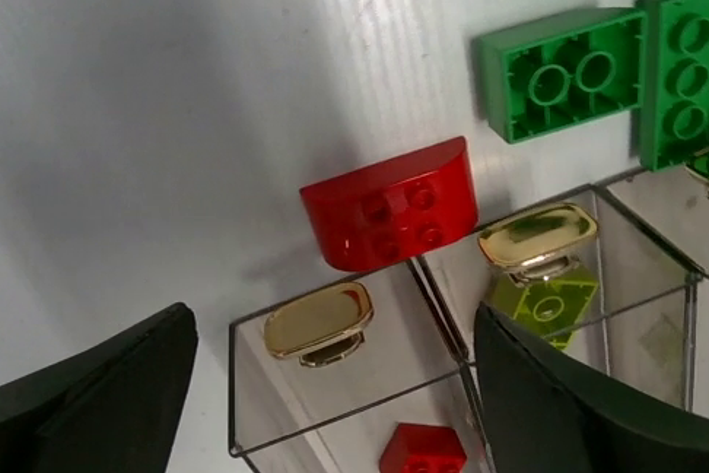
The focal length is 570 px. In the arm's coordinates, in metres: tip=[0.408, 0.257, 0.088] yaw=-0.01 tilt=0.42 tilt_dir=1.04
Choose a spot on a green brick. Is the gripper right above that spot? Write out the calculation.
Green brick: at (563, 70)
Going straight down, the gripper lands at: (300, 204)
Offset right in the image: about 0.083 m
Offset up in the image: about 0.049 m
Image right, in the arm's axes = (cos(yaw), sin(yaw)) = (cos(-0.01), sin(-0.01)) = (1.000, -0.010)
Image up, in the arm's axes = (-sin(yaw), cos(yaw)) = (0.010, 1.000)
Move = offset right * image right + offset up * image up = 0.083 * (1.000, -0.010) + 0.049 * (0.010, 1.000) = (0.083, 0.048) m
Target = tip + move = (0.408, 0.257) + (0.083, 0.048) = (0.491, 0.305) m
Length of the move = sqrt(0.083^2 + 0.048^2) = 0.096 m
Lined up (within 0.02 m)? 0.096 >= 0.02, so no
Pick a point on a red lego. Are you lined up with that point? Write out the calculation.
Red lego: at (388, 212)
Going straight down, the gripper lands at: (300, 204)
Offset right in the image: about 0.028 m
Offset up in the image: about 0.002 m
Image right, in the arm's axes = (cos(yaw), sin(yaw)) = (cos(-0.01), sin(-0.01)) = (1.000, -0.010)
Image up, in the arm's axes = (-sin(yaw), cos(yaw)) = (0.010, 1.000)
Move = offset right * image right + offset up * image up = 0.028 * (1.000, -0.010) + 0.002 * (0.010, 1.000) = (0.028, 0.002) m
Target = tip + move = (0.408, 0.257) + (0.028, 0.002) = (0.436, 0.259) m
Length of the move = sqrt(0.028^2 + 0.002^2) = 0.028 m
Lined up (within 0.02 m)? 0.028 >= 0.02, so no
